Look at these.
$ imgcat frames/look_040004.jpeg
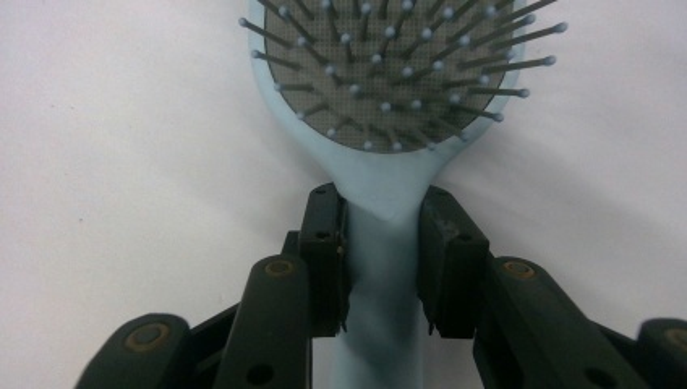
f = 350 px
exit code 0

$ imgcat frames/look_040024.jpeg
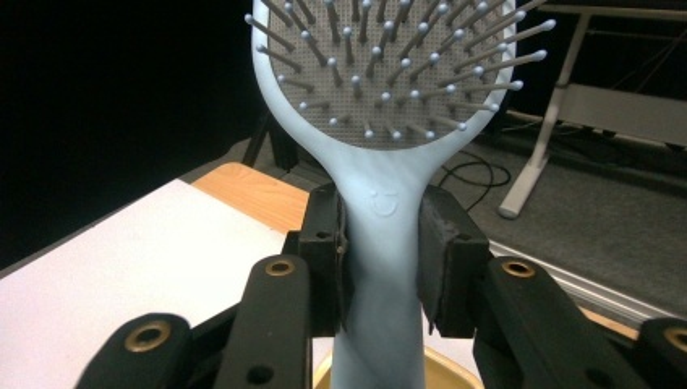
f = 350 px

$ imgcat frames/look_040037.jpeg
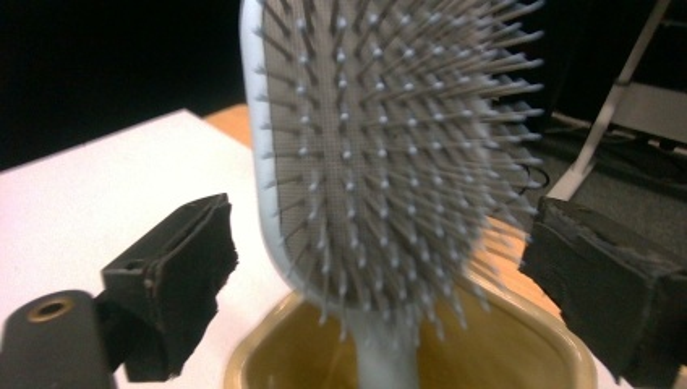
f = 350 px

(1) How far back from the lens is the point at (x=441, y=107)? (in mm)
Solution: 84 mm.
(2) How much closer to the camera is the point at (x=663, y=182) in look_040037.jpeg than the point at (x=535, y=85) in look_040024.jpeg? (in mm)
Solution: 238 mm.
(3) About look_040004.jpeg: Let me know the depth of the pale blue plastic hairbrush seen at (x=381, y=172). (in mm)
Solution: 79 mm.
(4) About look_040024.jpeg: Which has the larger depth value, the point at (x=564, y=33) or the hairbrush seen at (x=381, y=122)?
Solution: The point at (x=564, y=33).
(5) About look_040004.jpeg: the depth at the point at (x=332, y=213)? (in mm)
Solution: 78 mm.
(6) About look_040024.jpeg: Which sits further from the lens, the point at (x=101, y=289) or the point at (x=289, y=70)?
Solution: The point at (x=101, y=289).
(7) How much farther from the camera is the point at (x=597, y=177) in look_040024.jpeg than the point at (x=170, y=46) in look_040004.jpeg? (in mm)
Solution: 1373 mm.
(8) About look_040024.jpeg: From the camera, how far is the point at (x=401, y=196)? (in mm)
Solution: 90 mm.
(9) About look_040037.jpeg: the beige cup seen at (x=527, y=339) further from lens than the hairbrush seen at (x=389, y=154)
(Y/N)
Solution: Y.
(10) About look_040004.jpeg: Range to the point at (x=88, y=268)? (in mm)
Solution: 106 mm.
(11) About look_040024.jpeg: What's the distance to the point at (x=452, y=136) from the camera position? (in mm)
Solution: 88 mm.
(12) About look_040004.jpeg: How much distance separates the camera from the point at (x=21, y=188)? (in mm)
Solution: 103 mm.
